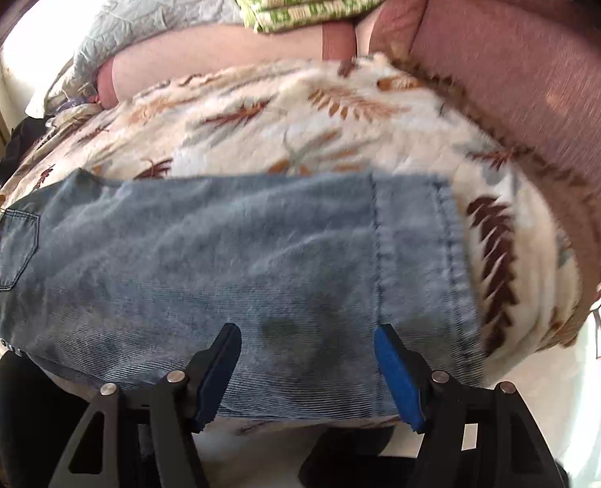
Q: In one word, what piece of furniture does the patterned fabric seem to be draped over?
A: Sofa
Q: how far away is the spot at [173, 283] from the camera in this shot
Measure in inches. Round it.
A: 6 inches
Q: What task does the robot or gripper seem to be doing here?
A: It seems to be handling or folding a pair of jeans.
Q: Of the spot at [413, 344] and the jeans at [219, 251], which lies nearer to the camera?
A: the spot at [413, 344]
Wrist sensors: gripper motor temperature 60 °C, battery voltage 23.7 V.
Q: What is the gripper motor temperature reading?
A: The gripper motor temperature is 60 °C.
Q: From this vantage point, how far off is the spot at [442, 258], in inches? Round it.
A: 6 inches
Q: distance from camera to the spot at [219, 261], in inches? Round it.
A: 6 inches
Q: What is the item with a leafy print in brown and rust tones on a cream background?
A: A blanket
